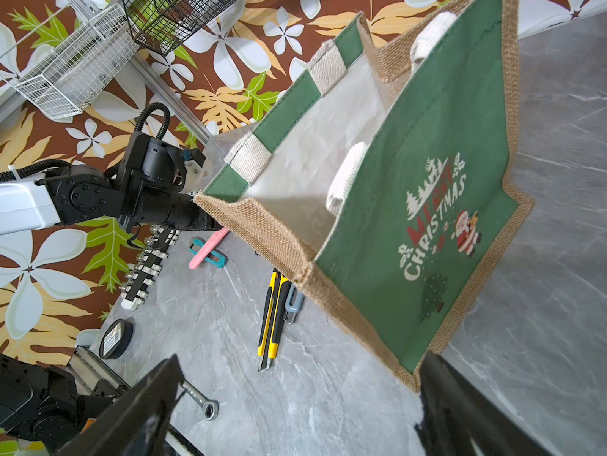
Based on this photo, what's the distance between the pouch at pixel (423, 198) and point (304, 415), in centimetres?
Roughly 28.3 cm.
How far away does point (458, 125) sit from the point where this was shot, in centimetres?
I'd say 21.5 cm.
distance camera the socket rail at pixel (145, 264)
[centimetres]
The depth is 66.5 cm.
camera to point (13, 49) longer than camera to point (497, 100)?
Yes.
